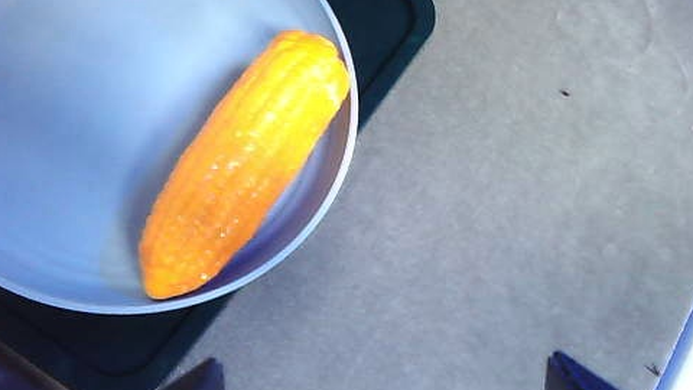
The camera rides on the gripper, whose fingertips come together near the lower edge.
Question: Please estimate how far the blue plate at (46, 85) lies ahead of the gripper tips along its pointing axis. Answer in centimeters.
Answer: About 21.3 cm.

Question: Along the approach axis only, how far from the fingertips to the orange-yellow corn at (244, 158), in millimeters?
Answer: About 169 mm.

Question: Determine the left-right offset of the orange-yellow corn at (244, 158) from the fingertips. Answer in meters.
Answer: 0.063 m to the left.

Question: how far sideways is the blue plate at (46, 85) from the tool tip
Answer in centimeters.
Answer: 16.4 cm to the left.

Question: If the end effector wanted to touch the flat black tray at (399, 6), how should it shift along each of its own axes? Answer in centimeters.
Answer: 0.6 cm to the right; 5.2 cm up; 28.7 cm forward.

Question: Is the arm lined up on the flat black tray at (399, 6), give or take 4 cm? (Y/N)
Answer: N.

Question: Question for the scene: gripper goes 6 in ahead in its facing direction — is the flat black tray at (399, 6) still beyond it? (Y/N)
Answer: Y.

